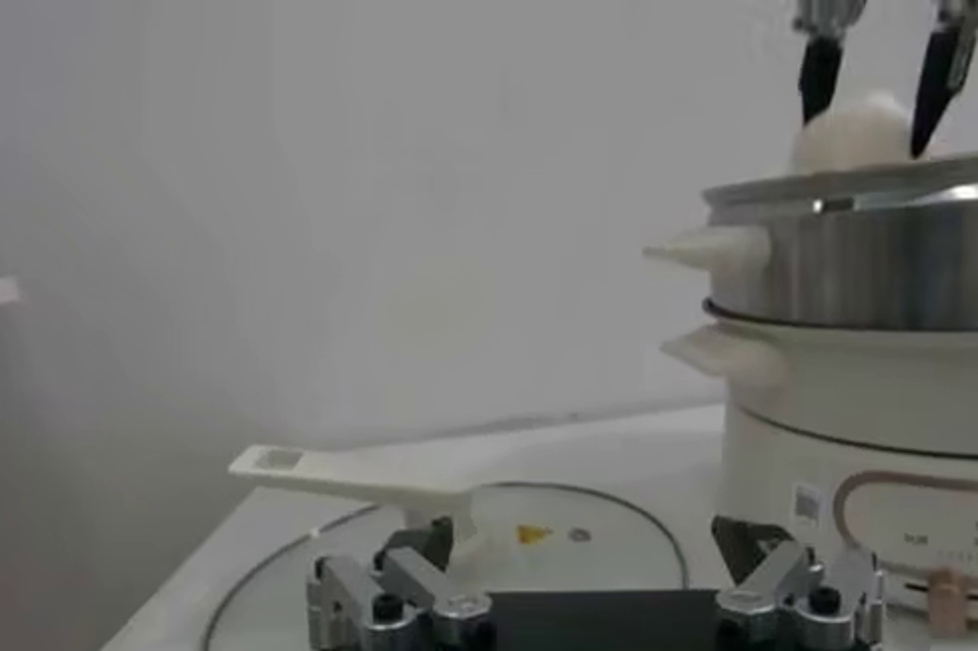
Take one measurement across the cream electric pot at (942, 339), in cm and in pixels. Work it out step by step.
Real size ≈ 20.0 cm
Opposite edges: (918, 163), (918, 605)
Size in the image = 605 - 163 = 442 px
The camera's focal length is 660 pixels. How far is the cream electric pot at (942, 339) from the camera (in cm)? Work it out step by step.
Depth = focal length · real size / size in the image = 660 · 20.0 / 442 = 29.9 cm
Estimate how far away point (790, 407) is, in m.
0.344
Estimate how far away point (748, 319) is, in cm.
35.2
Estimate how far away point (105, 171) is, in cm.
64.1
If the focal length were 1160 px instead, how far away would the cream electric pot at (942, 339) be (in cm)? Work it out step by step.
Depth = focal length · real size / size in the image = 1160 · 20.0 / 442 = 52.5 cm
